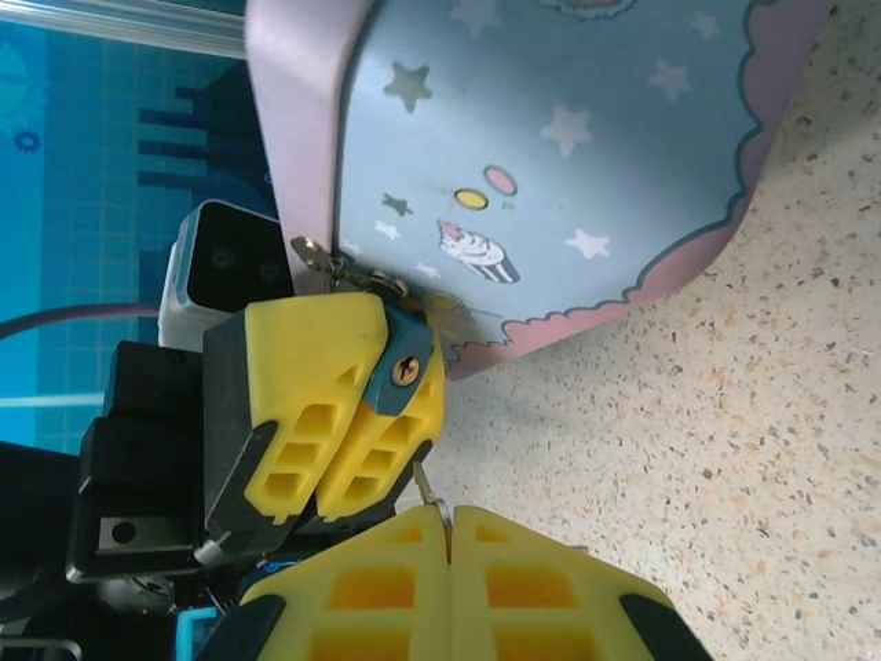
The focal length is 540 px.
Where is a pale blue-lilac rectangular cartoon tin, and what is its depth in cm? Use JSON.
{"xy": [545, 161], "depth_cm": 7.7}
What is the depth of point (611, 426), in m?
0.227
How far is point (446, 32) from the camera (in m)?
0.069
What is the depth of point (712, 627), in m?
0.176
